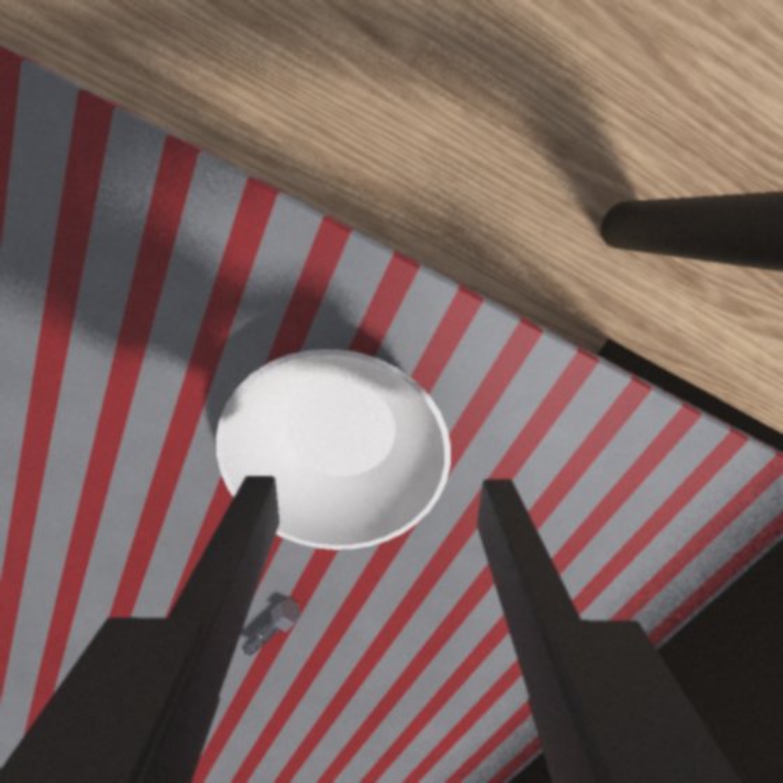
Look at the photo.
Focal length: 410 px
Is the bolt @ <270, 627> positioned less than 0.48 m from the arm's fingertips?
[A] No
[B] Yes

B

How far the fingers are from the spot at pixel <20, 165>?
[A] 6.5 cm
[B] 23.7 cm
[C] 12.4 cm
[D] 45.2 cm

B

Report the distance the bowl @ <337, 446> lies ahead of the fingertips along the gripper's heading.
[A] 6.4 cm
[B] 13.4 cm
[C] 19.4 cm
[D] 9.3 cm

D

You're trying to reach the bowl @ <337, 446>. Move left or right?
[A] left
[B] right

A

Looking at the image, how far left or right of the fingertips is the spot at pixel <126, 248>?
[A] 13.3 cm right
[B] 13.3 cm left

B

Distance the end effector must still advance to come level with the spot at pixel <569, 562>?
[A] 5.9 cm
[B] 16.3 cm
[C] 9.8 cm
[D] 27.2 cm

C

